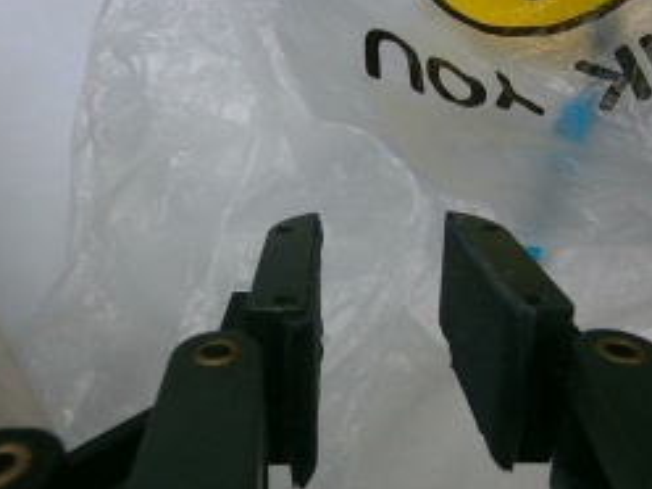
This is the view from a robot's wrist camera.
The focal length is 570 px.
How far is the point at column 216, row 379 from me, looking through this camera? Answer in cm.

6.8 cm

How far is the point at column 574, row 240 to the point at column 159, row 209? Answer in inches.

6.2 in

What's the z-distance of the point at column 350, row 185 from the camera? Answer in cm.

22.6 cm

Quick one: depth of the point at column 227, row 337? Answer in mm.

76 mm

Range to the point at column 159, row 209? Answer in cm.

22.5 cm

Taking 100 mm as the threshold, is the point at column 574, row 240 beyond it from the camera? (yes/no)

yes

